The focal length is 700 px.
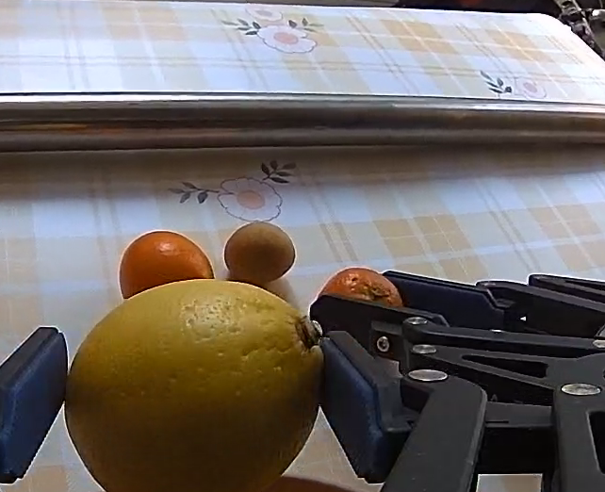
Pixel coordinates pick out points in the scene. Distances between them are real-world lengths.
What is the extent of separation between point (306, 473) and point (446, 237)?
6.17 inches

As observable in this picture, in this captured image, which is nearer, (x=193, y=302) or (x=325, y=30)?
(x=193, y=302)

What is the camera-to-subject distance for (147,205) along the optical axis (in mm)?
312

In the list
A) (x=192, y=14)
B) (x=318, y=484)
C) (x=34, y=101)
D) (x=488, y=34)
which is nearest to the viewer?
(x=318, y=484)

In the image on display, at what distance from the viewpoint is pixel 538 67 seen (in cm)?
53.6

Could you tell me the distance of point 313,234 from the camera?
332 millimetres

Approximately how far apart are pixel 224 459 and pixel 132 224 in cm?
19.5

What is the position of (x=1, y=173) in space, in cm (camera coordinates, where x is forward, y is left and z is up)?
(29.7, 13.5, 3.1)

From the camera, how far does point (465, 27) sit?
55.5 cm

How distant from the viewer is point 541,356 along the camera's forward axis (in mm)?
203

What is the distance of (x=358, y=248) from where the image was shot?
1.090 feet

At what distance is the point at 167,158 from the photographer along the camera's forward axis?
33.7 centimetres

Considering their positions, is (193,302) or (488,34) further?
(488,34)

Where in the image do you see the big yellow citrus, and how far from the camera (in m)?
(192, 403), 0.121 m

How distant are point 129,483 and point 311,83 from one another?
0.331 metres

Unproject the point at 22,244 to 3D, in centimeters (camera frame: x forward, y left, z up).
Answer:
(27.5, 11.5, -0.1)

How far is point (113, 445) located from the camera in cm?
12.1
